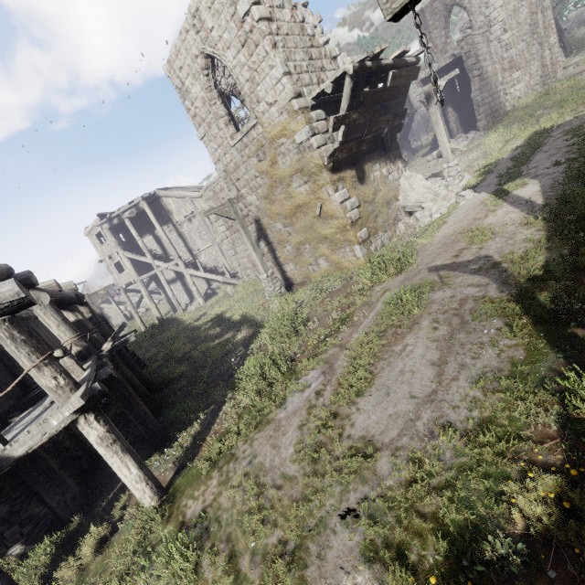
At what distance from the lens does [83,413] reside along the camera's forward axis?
5.29 m

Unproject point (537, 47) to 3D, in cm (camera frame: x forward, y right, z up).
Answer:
(2175, 1818, 1825)

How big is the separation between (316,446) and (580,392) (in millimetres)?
3662

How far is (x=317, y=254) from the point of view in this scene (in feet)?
42.5

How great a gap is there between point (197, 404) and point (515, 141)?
19951 mm

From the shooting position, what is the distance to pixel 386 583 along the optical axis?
2953mm

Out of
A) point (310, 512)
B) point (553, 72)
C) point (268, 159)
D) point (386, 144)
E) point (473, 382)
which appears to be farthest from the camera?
point (553, 72)

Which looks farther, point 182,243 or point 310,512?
point 182,243

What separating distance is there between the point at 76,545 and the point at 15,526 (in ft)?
6.04

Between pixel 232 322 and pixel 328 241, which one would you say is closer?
pixel 328 241

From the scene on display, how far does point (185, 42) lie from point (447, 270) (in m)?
13.2

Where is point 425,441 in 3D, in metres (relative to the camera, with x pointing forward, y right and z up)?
(4.01, 1.82, -2.05)

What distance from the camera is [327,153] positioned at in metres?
10.1

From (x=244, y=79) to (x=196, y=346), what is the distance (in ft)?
39.0

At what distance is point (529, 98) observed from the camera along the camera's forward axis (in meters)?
22.7

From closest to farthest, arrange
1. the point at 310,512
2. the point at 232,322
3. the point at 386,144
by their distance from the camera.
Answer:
the point at 310,512
the point at 386,144
the point at 232,322

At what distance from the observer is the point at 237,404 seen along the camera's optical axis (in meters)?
8.05

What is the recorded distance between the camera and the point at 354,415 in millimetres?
5090

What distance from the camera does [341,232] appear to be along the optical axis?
37.7 ft

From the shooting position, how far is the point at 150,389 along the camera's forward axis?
39.3 feet

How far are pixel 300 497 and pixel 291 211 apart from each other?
10.6 metres

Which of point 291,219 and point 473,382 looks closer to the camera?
point 473,382

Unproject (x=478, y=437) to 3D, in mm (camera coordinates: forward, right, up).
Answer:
(3598, 2288, -1782)
